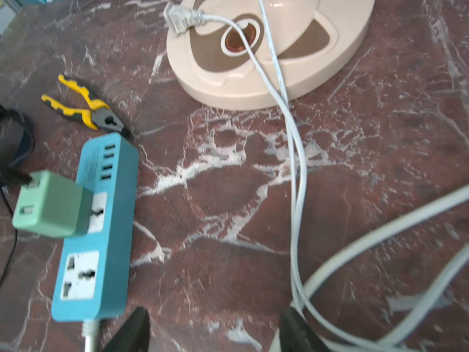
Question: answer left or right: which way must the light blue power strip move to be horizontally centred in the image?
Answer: right

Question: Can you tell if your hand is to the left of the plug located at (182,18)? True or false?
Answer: False.

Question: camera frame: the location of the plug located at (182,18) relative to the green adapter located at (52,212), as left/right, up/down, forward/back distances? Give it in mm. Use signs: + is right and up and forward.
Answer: [86, 193, 80]

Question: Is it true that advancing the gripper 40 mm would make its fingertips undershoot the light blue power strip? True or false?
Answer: True.

